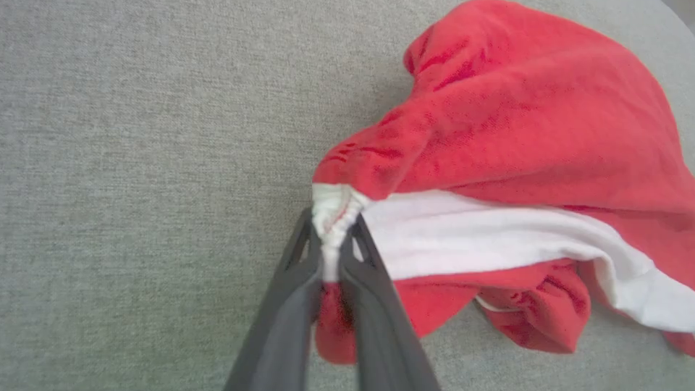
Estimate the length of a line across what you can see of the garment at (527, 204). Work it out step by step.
True span: about 14.6 cm
Opposite edges: (523, 347), (533, 9)
Apparent span = sqrt((533 - 523)^2 + (347 - 9)^2) = 338 px
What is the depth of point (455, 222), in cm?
12.1
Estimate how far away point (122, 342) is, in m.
0.111
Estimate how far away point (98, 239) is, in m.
0.116
